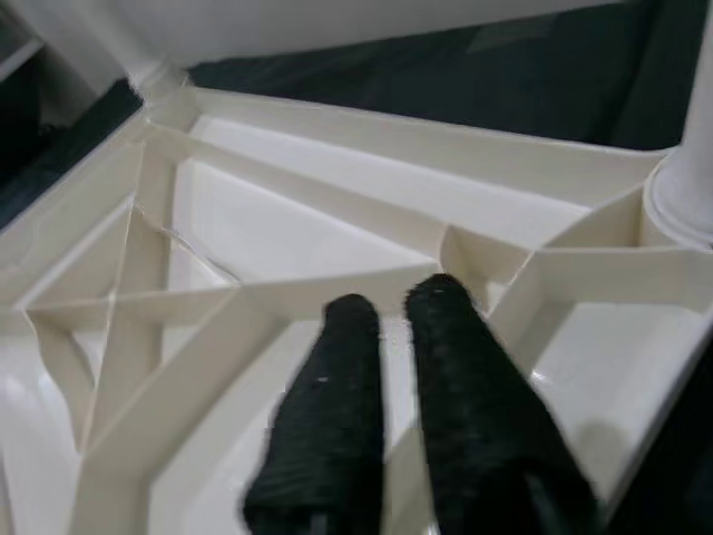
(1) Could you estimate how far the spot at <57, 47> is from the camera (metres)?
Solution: Somewhere near 0.869 m.
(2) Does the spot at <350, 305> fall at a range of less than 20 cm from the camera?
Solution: yes
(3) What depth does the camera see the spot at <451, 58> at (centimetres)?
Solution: Roughly 39.7 cm.
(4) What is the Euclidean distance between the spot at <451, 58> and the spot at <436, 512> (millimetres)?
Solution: Somewhere around 403 mm.
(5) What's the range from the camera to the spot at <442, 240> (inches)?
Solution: Roughly 7.1 in from the viewpoint.
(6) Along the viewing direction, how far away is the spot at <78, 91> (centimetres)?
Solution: It's 89.5 cm away.
